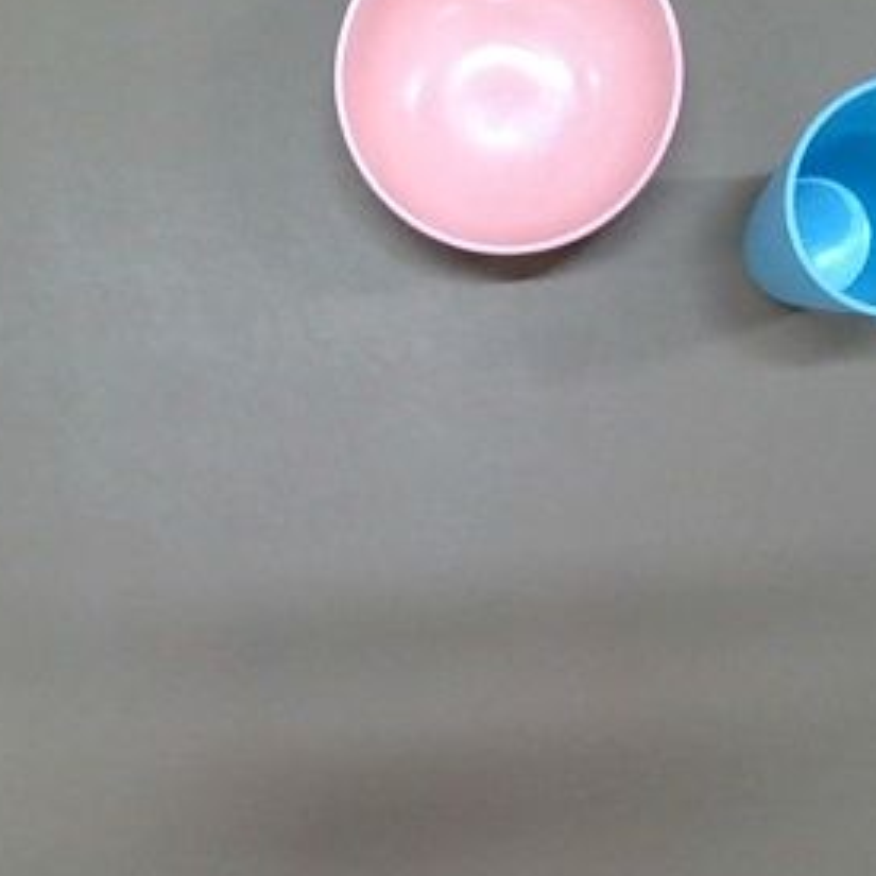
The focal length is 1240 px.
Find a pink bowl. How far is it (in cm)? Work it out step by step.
Location: (511, 68)
Endpoints: (336, 74), (680, 74)
Apparent span = 680 - 336 = 344 px
Physical span ≈ 13.6 cm
Distance = focal length × physical span / apparent span = 1240 × 13.6 / 344 = 49.0 cm
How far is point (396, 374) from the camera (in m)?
0.545
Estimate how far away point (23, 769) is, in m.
0.570
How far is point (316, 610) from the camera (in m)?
0.557
